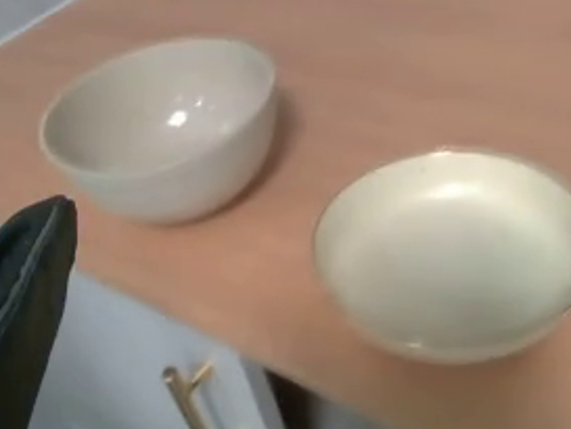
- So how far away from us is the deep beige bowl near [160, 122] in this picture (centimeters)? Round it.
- 49 cm
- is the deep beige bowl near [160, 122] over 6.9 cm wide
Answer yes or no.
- yes
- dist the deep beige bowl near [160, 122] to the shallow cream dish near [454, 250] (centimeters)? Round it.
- 23 cm
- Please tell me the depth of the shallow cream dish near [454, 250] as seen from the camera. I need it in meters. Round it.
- 0.37 m
